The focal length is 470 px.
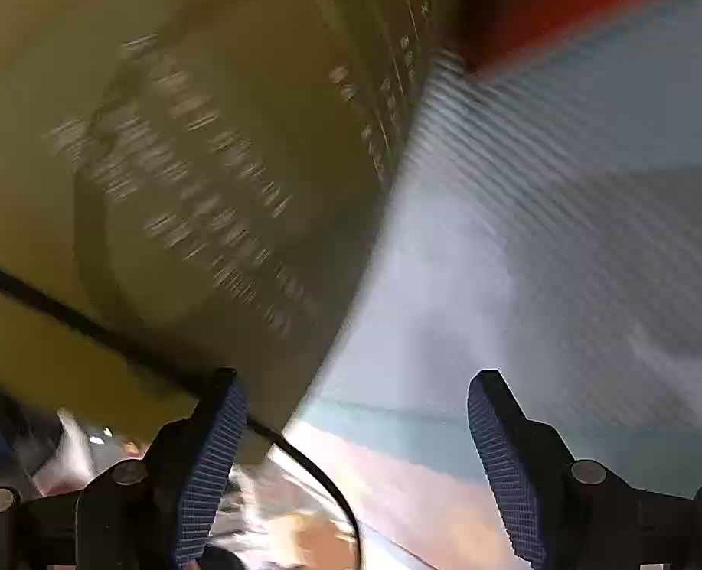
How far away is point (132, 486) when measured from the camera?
77 mm

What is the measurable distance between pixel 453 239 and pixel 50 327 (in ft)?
0.542

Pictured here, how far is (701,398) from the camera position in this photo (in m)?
0.099

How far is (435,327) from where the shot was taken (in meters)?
0.229

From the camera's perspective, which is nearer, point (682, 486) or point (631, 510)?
point (631, 510)

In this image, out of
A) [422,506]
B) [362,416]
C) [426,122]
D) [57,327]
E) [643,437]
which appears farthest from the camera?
[362,416]

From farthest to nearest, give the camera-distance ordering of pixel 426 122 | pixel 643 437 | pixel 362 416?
pixel 362 416 > pixel 426 122 > pixel 643 437

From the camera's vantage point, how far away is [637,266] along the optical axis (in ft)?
0.389

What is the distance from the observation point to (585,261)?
13.7cm

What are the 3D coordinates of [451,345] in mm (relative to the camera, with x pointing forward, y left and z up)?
(219, -47, -29)

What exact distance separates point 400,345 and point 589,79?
0.178 metres

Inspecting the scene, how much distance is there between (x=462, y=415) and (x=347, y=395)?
15.0 cm

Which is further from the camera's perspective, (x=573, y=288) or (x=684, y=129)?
(x=573, y=288)

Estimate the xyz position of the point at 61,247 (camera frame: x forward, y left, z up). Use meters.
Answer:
(0.079, 0.056, 0.007)

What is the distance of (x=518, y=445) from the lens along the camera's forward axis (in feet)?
0.281

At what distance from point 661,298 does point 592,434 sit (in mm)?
55

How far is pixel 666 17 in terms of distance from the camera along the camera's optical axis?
9.1 cm

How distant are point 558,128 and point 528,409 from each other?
105 mm

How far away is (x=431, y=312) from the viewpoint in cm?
23.2

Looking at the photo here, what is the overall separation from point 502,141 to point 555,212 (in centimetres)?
3.7

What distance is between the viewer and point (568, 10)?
12.1cm

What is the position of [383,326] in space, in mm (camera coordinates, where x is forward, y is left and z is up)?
(282, -19, -25)

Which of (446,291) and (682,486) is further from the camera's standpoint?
(446,291)
